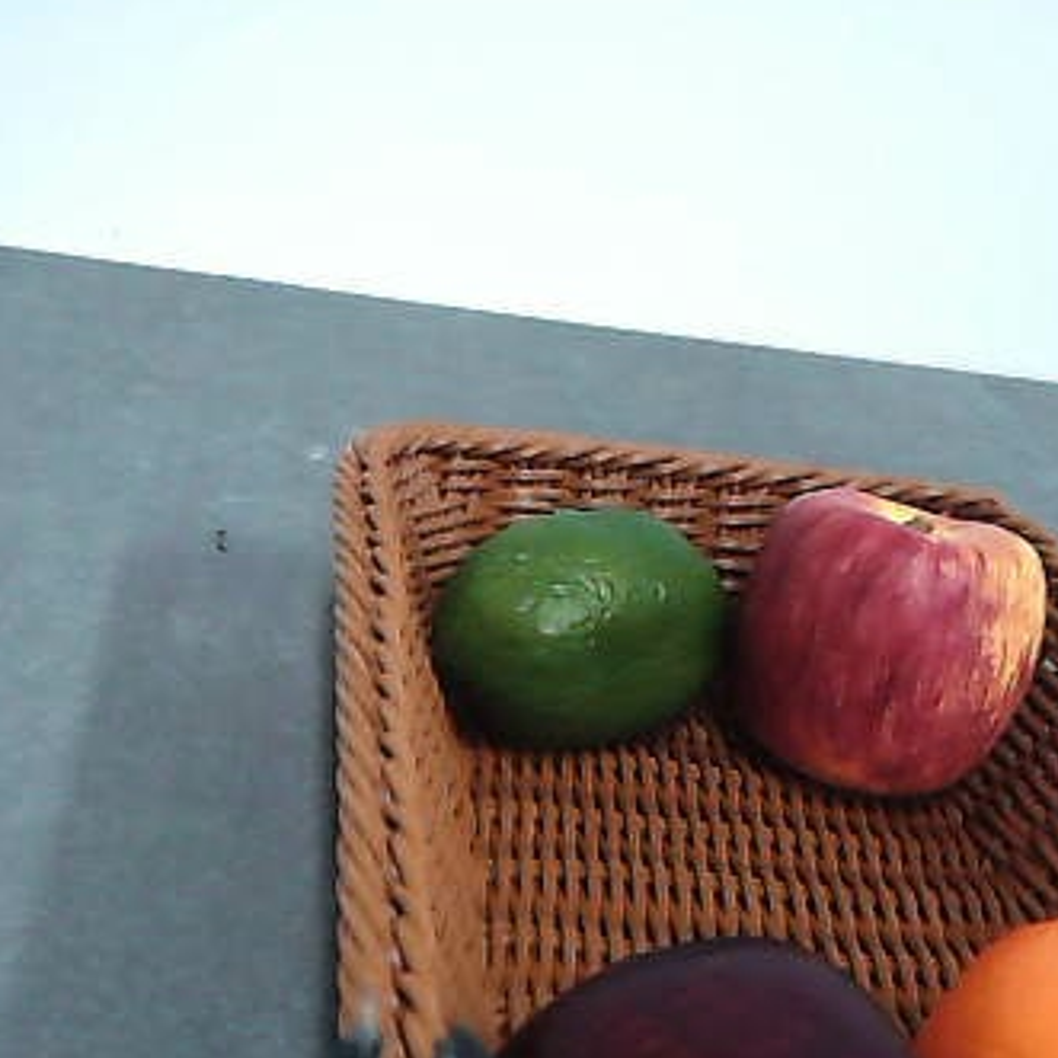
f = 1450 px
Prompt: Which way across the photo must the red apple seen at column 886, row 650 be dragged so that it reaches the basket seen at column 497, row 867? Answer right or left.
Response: Left

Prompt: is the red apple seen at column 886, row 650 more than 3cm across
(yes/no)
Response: Yes

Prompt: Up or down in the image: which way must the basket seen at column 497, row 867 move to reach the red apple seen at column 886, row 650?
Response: Up

